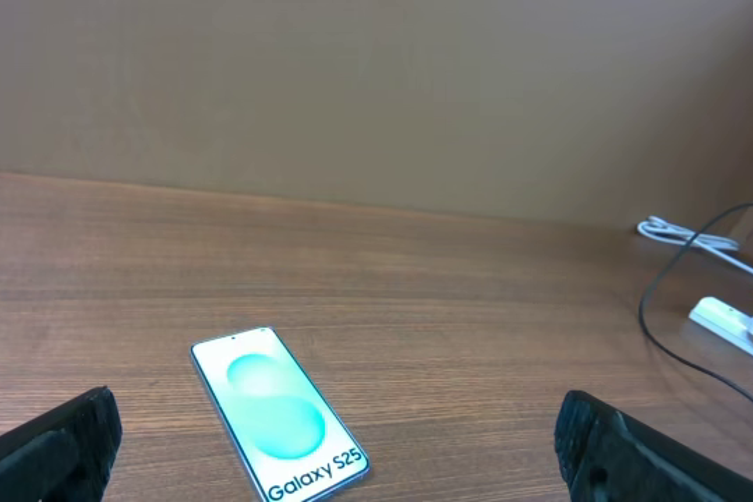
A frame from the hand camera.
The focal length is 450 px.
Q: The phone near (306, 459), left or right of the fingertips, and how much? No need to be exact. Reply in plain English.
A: 23 mm left to line up with the phone near (306, 459).
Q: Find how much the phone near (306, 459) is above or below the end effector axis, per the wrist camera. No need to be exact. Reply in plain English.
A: Approximately 164 mm down.
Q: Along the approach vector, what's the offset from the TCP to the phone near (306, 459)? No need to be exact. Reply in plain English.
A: It's 122 mm.
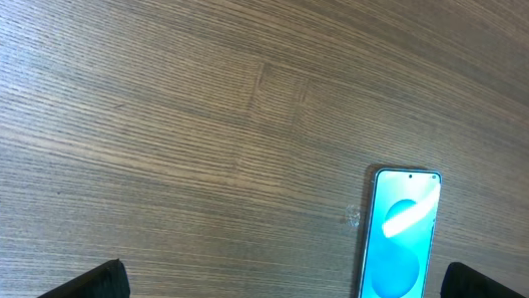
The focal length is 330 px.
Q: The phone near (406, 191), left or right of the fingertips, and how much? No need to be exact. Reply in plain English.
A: 102 mm right to line up with the phone near (406, 191).
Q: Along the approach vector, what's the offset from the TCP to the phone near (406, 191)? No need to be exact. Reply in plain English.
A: It's 175 mm.
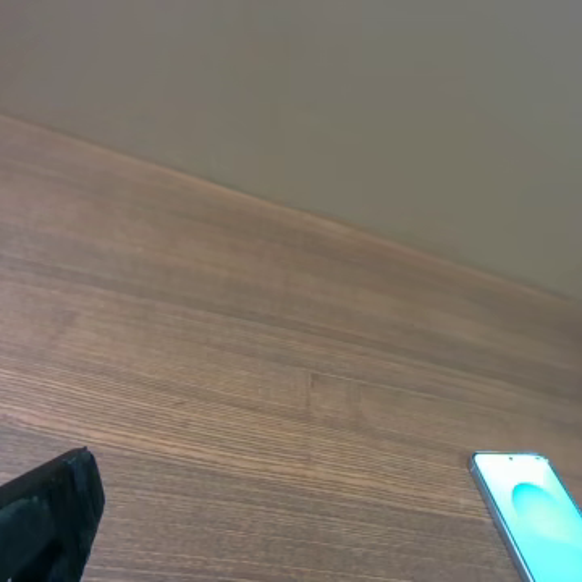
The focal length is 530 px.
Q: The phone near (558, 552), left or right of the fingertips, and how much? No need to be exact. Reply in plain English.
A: 122 mm right to line up with the phone near (558, 552).
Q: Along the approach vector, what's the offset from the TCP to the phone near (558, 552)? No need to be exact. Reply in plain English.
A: It's 149 mm.
